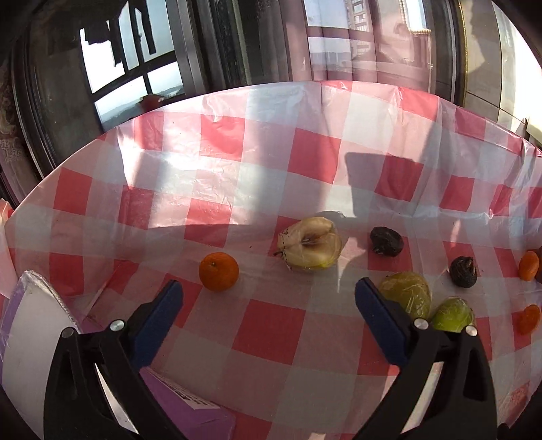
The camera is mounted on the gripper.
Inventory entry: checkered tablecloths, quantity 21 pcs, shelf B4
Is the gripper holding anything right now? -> No, it doesn't appear to be holding anything.
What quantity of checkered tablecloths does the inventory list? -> 21 pcs
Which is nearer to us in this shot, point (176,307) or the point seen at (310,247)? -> point (176,307)
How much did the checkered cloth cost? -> I can't tell its price from the photo.
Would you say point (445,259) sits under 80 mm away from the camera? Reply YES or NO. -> NO
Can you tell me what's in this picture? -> A gripper's dark fingers reach over a red and white checkered cloth with several round fruit-like items scattered on it, including orange, yellowish, green and dark ones, with windows and curtains behind.
